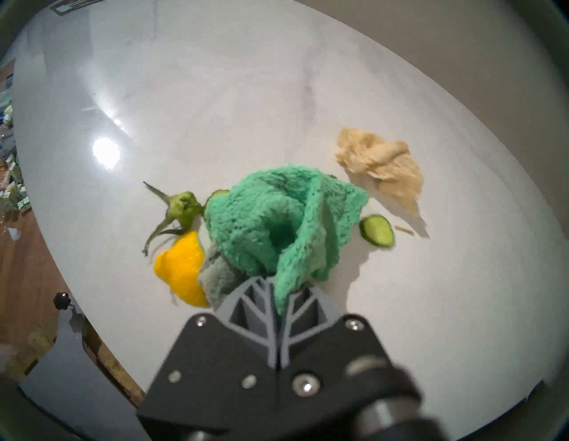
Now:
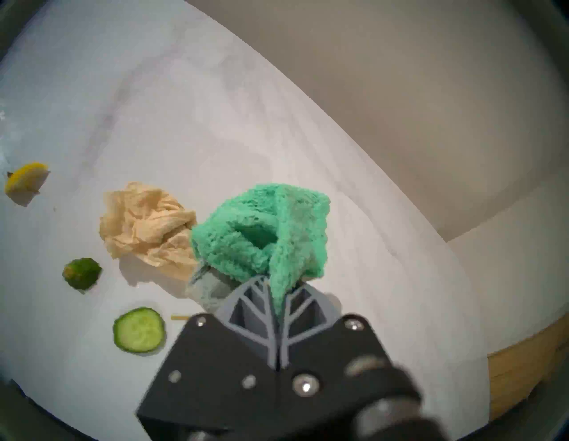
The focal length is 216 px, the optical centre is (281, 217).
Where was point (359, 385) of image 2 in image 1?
on the gripper
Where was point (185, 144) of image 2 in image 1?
[363, 110]
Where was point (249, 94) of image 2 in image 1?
[389, 76]
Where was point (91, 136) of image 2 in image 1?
[301, 98]
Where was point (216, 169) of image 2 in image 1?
[389, 129]
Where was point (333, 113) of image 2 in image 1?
[454, 96]
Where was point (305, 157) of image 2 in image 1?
[447, 129]
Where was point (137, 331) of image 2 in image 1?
[374, 228]
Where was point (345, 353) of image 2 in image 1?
on the gripper
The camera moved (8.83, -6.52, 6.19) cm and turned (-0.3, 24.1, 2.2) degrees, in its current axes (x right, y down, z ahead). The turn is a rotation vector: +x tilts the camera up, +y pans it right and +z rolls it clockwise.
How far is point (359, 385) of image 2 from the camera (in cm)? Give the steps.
In image 1: it moves with the camera, so can't triangulate
Depth by eye ≈ 4.5 cm
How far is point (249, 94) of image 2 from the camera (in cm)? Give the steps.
In image 1: (389, 76)
Lens distortion: too large to triangulate
Depth by eye ≈ 38.9 cm
